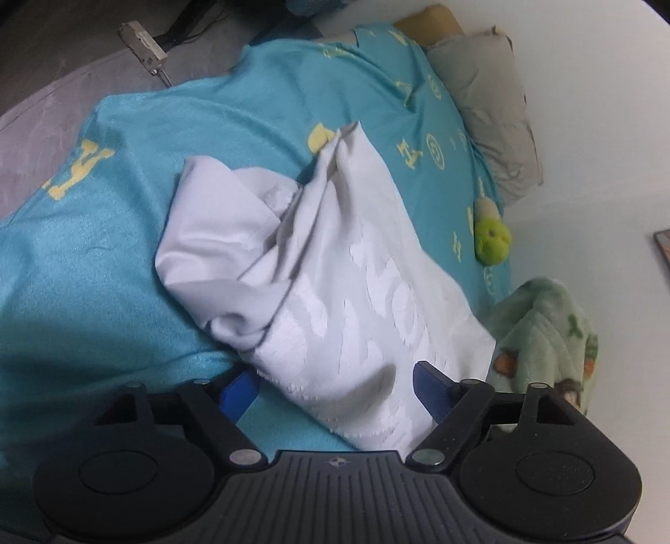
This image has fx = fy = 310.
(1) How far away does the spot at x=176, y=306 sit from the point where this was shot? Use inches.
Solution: 5.2 in
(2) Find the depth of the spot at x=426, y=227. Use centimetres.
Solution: 41.3 cm
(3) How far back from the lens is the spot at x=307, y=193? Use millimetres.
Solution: 177 mm
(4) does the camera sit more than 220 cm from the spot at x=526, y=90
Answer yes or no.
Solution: no
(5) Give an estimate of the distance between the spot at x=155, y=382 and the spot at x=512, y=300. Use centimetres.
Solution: 63.7 cm
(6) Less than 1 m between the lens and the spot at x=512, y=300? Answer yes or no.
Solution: yes
